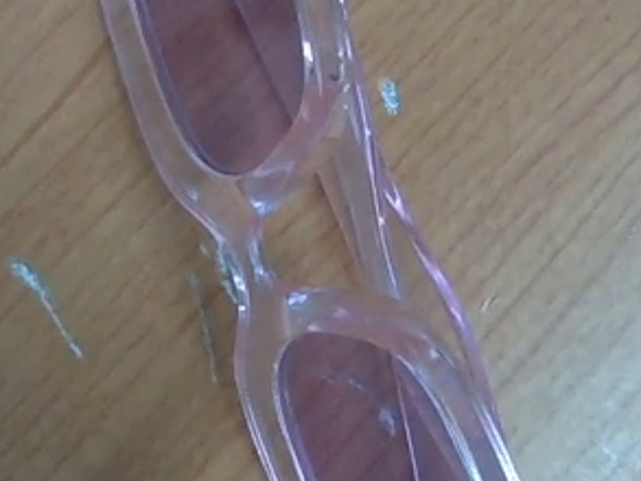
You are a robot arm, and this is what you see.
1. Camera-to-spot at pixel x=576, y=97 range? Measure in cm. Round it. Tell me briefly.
The camera is 15cm from the spot at pixel x=576, y=97.
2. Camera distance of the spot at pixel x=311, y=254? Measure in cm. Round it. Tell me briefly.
It's 14cm away.
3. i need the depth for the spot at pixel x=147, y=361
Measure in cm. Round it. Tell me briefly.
14cm or so.
